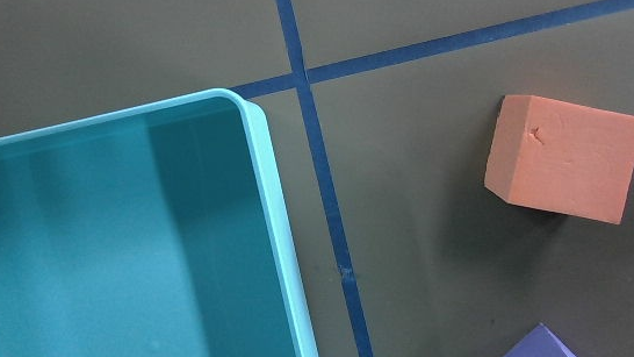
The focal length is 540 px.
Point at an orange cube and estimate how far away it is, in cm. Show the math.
Location: (563, 156)
Edge pixels: (492, 143), (632, 172)
Span in the image = √((632 - 492)² + (172 - 143)²) = 143 px
True span ≈ 8.0 cm
Distance from the camera = focal length · true span / span in the image = 540 · 8.0 / 143 = 30.2 cm
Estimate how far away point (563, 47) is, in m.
0.349
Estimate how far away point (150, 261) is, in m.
0.372
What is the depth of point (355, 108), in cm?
35.9
